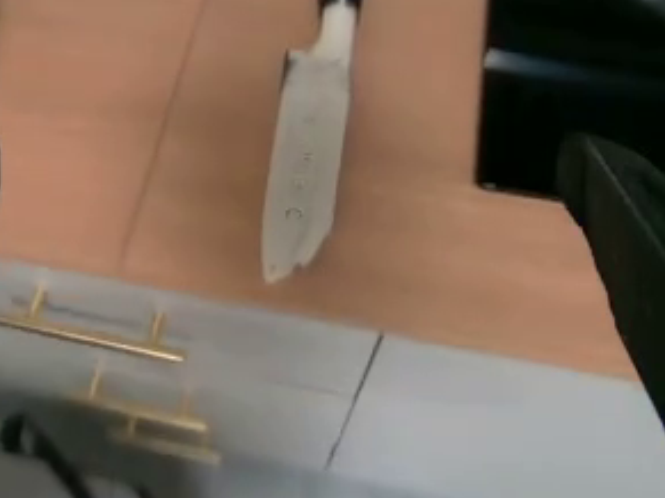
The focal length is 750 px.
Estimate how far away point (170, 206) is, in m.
0.461
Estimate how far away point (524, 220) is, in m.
0.448
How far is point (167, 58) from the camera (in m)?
0.515
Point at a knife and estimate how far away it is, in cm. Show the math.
Pixel: (314, 69)
Endpoints: (281, 99), (349, 108)
Size in pixels = √((349 - 281)² + (108 - 99)²) = 69 px
Physical size ≈ 4.4 cm
Depth = focal length × physical size / size in pixels = 750 × 4.4 / 69 = 47.8 cm
